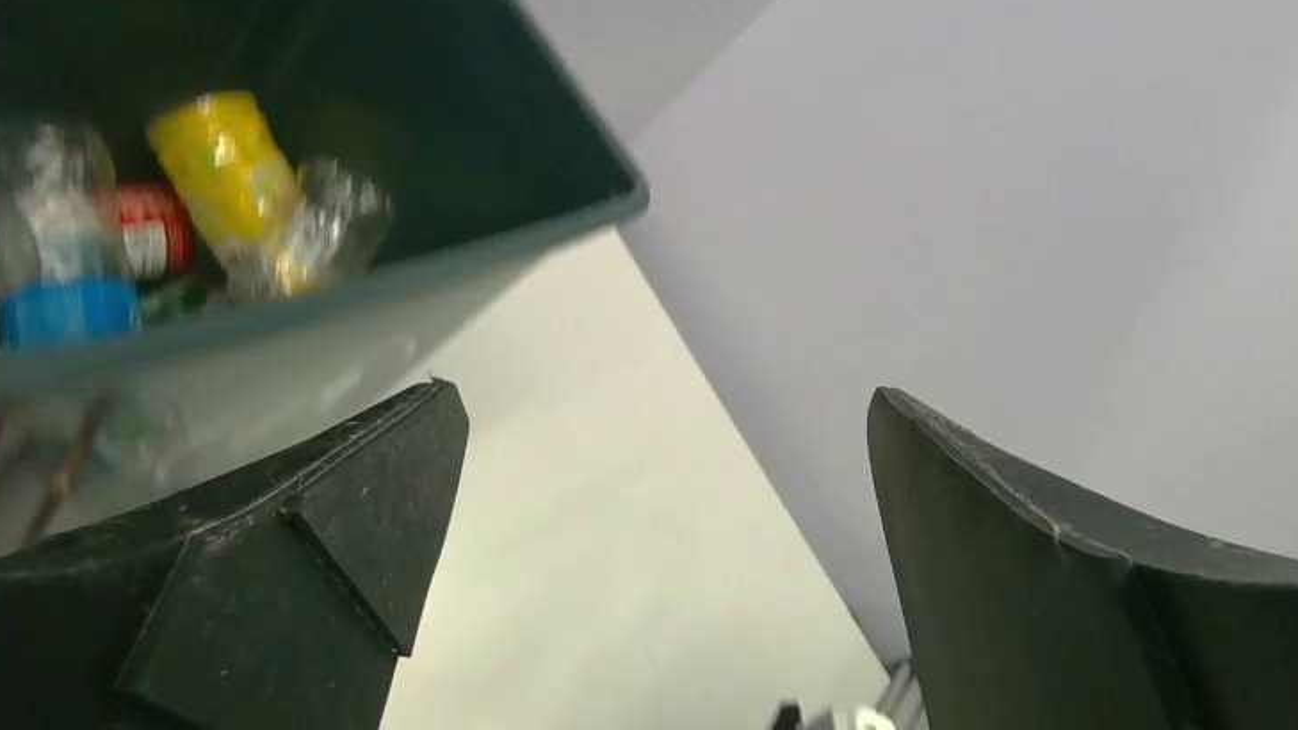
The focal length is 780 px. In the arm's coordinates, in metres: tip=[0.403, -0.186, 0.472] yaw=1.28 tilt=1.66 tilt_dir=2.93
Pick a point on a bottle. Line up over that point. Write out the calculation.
Bottle: at (61, 275)
Going straight down, the gripper lands: below the picture
Error right in the picture ≈ -0.150 m
Error up in the picture ≈ 0.200 m
Picture right, in the arm's axes = (cos(yaw), sin(yaw)) = (cos(1.28), sin(1.28)) = (0.287, 0.958)
Picture up, in the arm's axes = (-sin(yaw), cos(yaw)) = (-0.958, 0.287)
Move = error right × picture right + error up × picture up = -0.150 × (0.287, 0.958) + 0.200 × (-0.958, 0.287) = (-0.235, -0.086) m
Goal = tip + move = (0.403, -0.186) + (-0.235, -0.086) = (0.168, -0.272) m
Length of the move = √((-0.235)² + (-0.086)²) = 0.250 m
Already lined up (within 0.02 m)? 0.250 ≥ 0.02, so no
